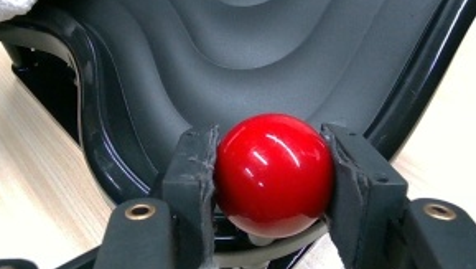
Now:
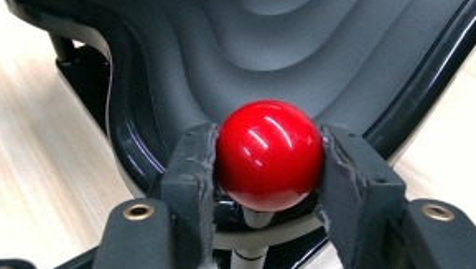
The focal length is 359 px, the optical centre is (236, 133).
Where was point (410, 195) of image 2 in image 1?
hidden
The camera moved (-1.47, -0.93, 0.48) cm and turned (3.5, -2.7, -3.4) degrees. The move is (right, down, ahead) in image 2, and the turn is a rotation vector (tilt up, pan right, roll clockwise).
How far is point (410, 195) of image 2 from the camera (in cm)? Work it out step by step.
In image 1: hidden, so can't triangulate
Depth: about 25.8 cm
